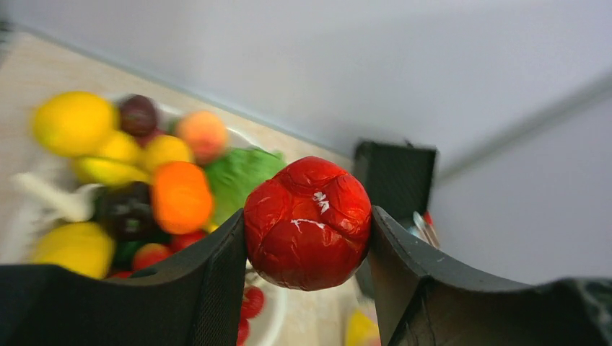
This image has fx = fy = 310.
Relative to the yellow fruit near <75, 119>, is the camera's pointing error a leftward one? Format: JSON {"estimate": "no"}
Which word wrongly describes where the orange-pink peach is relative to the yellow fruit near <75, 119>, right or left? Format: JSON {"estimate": "left"}
